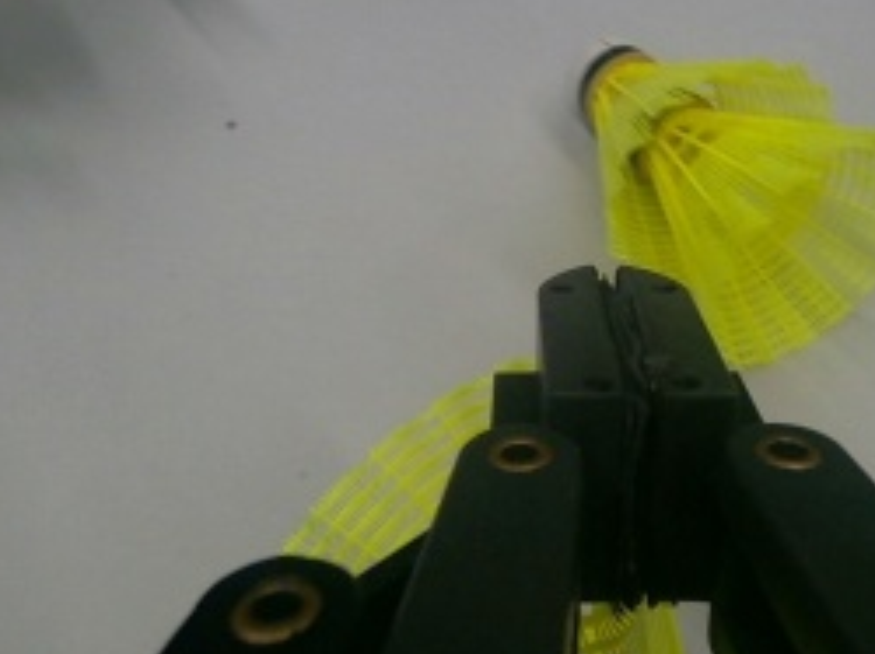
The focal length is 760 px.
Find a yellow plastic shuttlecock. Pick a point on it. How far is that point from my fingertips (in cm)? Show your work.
Where the fingertips would meet: pixel (601, 324), depth ≈ 11.2 cm
Yellow plastic shuttlecock: pixel (768, 201), depth ≈ 19.5 cm
Ahead = object depth − fingertip depth = 19.5 − 11.2 = 8.3 cm
Right of the fingertips ≈ 4.9 cm
Down from the fingertips ≈ -2.7 cm
Distance = √(ahead² + right² + down²) = √(8.3² + 4.9² + (-2.7)²) = 10.0 cm
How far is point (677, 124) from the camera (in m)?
0.192
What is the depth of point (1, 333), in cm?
20.2
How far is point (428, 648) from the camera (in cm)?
4.9
